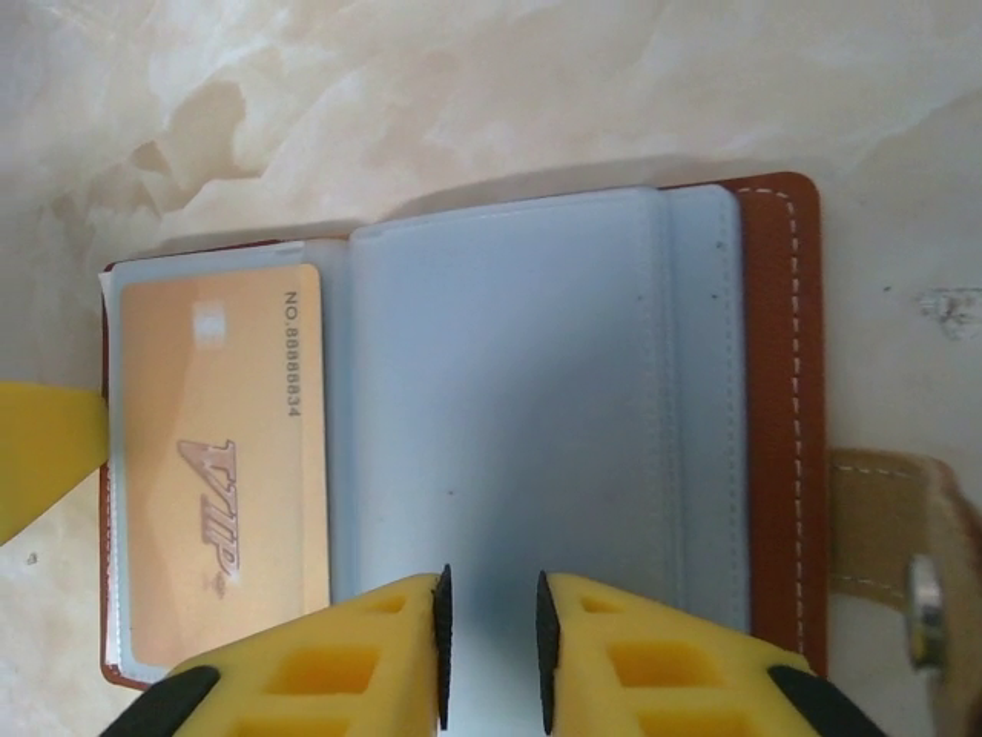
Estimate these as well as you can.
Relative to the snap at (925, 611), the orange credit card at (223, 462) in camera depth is farther.
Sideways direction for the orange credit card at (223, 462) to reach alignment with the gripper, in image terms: right.
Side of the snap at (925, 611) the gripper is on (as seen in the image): left
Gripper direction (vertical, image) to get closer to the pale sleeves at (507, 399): up.
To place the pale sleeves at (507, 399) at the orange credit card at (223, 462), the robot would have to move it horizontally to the left in the image.
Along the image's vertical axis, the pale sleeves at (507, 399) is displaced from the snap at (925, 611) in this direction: up.
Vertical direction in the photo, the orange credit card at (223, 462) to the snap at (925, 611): down.
